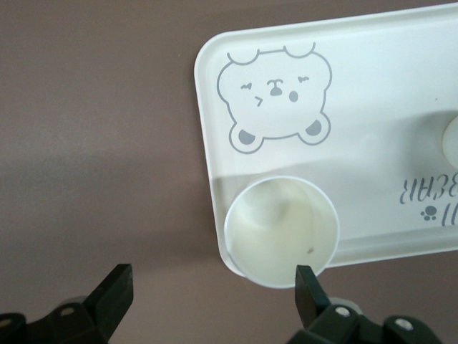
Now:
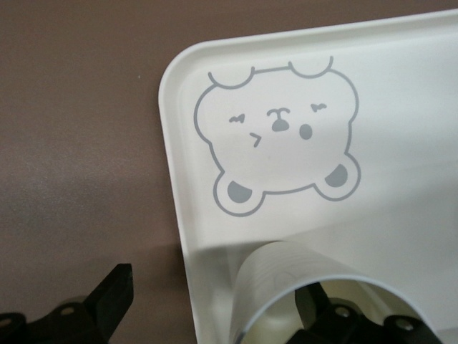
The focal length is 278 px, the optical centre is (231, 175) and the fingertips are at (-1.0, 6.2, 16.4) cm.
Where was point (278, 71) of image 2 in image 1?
[276, 52]
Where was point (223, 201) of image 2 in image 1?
[235, 143]
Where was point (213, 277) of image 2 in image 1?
[228, 194]
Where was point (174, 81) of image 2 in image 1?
[205, 59]
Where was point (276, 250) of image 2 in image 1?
[270, 177]
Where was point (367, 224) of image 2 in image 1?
[333, 162]
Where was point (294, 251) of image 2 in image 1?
[281, 176]
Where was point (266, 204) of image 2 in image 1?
[264, 146]
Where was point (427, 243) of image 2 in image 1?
[373, 177]
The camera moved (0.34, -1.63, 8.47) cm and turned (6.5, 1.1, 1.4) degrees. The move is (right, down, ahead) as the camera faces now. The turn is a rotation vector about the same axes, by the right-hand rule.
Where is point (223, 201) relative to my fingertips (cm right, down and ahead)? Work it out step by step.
In image 1: (235, 143)
Lens distortion: small
Without the rotation = (235, 143) rotated by (-6.5, -1.1, -1.4) degrees = (229, 175)
Shift in y = 175 - 201 = -26 px
Pixels from centre = 175 - 175 = 0 px
Depth = (focal length * move down - pixels from centre * move ahead) / shift = (278 * (-1.63) - 0 * 8.47) / (-26) = (-453.14 - 0) / (-26) = -453.14 / (-26) = 17.4 cm
Right of the camera = (x - centre x) * depth / focal length = (223 - 231) * 17.4 / 278 = -0.5 cm
Down from the camera = (y - centre y) * depth / focal length = (201 - 175) * 17.4 / 278 = 1.6 cm
From the fingertips = (right, down, depth) - fingertips = (-0.5, 1.6, 17.4) - (-1.0, 6.2, 16.4) = (0.5, -4.6, 1.0) cm
Between the fingers? no
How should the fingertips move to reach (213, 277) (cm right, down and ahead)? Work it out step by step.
In image 1: (228, 194)
Lens distortion: small
Without the rotation = (228, 194) rotated by (-6.5, -1.1, -1.4) degrees = (223, 226)
Shift in y = 226 - 277 = -51 px
Pixels from centre = 226 - 175 = 51 px
Depth = (focal length * move down - pixels from centre * move ahead) / shift = (278 * (-1.63) - 51 * 8.47) / (-51) = (-453.14 - 431.97) / (-51) = -885.11 / (-51) = 17.4 cm
Right of the camera = (x - centre x) * depth / focal length = (213 - 231) * 17.4 / 278 = -1.1 cm
Down from the camera = (y - centre y) * depth / focal length = (277 - 175) * 17.4 / 278 = 6.4 cm
From the fingertips = (right, down, depth) - fingertips = (-1.1, 6.4, 17.4) - (-1.0, 6.2, 16.4) = (-0.1, 0.2, 1.0) cm
Between the fingers? maybe
